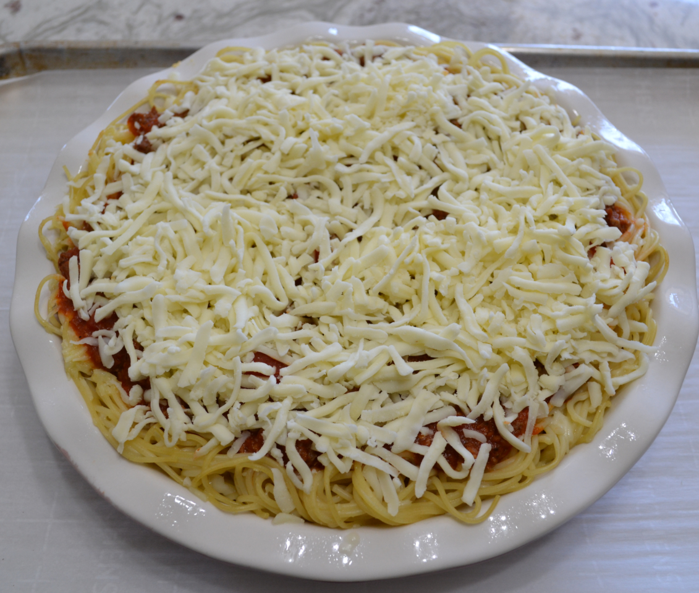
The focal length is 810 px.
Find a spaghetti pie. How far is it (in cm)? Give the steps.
Pixel: (350, 281)
Opposite edges: (41, 286), (657, 281)
Span in the image = sqrt((657 - 41)^2 + (286 - 281)^2) = 616 px
Physical span: about 24.0 cm
Distance = focal length * physical span / span in the image = 810 * 24.0 / 616 = 31.6 cm
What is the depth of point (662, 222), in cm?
35.0
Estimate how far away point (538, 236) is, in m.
0.317
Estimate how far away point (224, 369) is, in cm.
30.0
